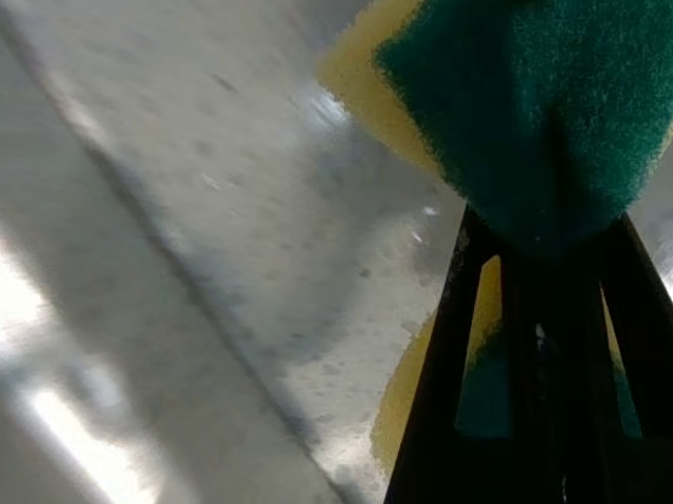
1. the depth at the spot at pixel (148,486)? Tell me briefly.
Depth: 17.2 centimetres.
2. the depth at the spot at pixel (90,274)? Tell me briefly.
Depth: 16.9 centimetres.
3. the depth at the spot at pixel (245,221)? Tell me briefly.
Depth: 19.4 centimetres.
4. the depth at the spot at pixel (108,399)? Tell me briefly.
Depth: 16.5 centimetres.
